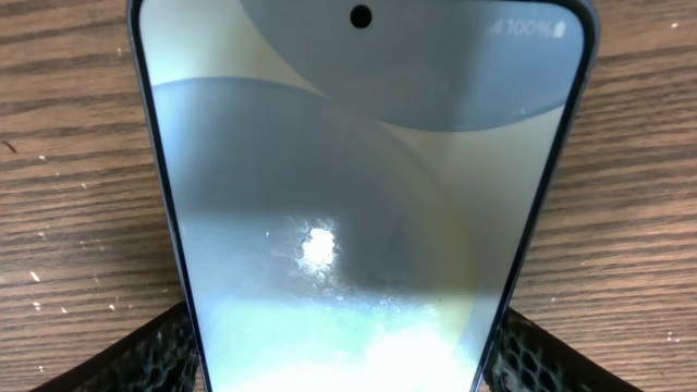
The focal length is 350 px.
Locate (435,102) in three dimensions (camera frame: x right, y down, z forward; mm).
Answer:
(15, -16, 60)

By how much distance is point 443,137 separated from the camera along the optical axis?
0.206 ft

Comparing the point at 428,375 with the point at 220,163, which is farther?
the point at 428,375

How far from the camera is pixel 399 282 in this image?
77 millimetres

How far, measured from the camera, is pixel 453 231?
0.071 m

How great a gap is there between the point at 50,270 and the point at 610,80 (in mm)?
134

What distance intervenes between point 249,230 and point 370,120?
0.108ft

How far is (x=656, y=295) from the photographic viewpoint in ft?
0.298

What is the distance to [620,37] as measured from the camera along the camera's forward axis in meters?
0.063

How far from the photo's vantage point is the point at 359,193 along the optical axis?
0.068 meters

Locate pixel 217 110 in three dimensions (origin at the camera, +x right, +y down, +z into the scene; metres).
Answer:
(-0.023, -0.015, 0.061)

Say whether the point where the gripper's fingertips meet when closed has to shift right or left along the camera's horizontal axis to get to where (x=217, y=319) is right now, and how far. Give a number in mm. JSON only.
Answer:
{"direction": "left", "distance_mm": 30}

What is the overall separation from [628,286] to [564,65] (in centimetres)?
6.6

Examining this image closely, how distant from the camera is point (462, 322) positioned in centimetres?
8.2

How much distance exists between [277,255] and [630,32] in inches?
3.08

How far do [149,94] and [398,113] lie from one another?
0.141 feet

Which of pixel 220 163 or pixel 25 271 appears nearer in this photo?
pixel 220 163

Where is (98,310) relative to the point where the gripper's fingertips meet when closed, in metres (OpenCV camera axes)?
(-0.067, -0.003, 0.000)

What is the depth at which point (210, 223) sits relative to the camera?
0.071m

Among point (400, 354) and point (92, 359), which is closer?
point (92, 359)

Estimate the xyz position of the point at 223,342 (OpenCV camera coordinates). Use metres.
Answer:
(-0.031, 0.035, 0.086)

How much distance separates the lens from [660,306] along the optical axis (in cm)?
9.2

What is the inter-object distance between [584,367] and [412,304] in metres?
0.033

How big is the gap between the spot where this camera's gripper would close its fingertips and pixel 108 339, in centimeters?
6.9
